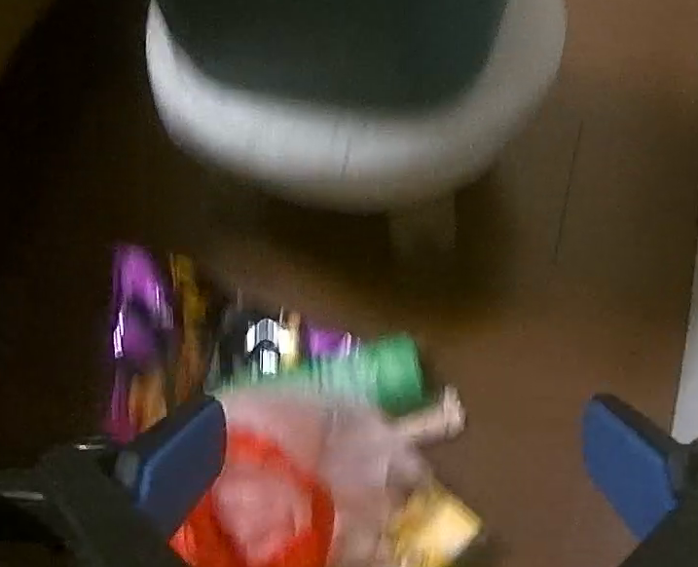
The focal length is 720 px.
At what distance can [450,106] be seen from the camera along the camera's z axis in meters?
0.356

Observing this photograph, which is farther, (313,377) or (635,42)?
(635,42)

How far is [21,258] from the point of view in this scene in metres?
0.573

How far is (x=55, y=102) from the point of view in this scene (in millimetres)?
630

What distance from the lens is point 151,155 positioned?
59.4 centimetres

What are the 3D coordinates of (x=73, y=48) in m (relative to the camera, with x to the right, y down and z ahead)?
(-0.281, -0.230, 0.654)

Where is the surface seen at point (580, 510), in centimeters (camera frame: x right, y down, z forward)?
(15.5, 15.7, 45.4)

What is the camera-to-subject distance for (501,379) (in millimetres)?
494

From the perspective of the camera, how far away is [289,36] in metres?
0.320

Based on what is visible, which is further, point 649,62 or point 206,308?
point 649,62

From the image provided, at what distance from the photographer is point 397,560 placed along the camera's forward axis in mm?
370

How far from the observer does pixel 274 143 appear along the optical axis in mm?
378

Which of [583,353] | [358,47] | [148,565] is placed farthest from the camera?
[583,353]

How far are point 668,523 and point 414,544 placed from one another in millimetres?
325

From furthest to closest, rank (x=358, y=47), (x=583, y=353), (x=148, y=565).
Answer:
1. (x=583, y=353)
2. (x=358, y=47)
3. (x=148, y=565)

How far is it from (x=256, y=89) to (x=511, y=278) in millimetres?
251

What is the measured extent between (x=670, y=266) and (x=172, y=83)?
38.4cm

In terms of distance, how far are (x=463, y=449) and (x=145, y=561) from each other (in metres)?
0.427

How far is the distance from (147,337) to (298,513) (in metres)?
0.150

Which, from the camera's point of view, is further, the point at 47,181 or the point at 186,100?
the point at 47,181

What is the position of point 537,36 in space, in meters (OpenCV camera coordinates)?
(0.107, -0.142, 0.383)

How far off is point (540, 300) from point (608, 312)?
52 millimetres

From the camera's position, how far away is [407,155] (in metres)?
0.367
